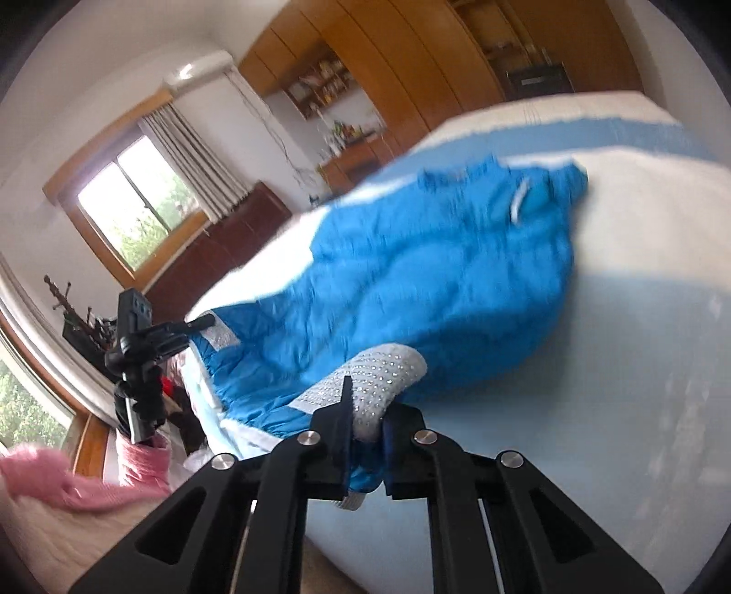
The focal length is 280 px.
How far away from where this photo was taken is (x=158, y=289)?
1909 millimetres

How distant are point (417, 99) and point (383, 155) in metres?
0.687

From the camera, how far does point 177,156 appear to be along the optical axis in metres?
1.807

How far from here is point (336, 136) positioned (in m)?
2.850

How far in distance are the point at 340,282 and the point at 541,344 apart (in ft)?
0.877

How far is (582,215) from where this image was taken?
9.73 inches

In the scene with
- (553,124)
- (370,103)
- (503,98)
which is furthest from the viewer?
(370,103)

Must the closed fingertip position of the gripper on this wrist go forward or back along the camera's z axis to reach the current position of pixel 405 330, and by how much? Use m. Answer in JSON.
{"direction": "forward", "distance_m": 0.120}

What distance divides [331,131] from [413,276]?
3.355m

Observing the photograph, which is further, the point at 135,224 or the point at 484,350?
the point at 135,224

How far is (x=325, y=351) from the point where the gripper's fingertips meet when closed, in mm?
168

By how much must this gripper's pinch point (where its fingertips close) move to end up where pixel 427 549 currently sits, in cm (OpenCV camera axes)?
(3.8, 11.8, 0.6)

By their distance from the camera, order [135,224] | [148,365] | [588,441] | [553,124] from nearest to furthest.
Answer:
[588,441]
[148,365]
[553,124]
[135,224]

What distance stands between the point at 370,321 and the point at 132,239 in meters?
2.717

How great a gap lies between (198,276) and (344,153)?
183.4 cm

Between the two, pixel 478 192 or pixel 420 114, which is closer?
pixel 478 192

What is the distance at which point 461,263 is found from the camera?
281 millimetres

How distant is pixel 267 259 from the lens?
2.674 feet

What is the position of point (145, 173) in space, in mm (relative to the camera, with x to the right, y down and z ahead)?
(-2046, -1301, 1752)

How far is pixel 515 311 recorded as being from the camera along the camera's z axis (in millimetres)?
193

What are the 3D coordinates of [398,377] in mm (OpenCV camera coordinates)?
(12, 26, 113)

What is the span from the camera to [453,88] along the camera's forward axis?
59.51 inches

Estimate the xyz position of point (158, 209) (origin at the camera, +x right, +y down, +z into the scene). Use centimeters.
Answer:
(-192.0, -95.8, 193.0)

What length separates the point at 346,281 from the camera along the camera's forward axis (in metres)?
0.374

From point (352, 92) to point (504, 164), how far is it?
285.8cm

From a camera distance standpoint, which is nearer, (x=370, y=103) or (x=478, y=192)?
(x=478, y=192)

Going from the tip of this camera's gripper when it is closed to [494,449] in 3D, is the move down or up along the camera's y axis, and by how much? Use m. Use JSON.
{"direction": "down", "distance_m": 0.056}
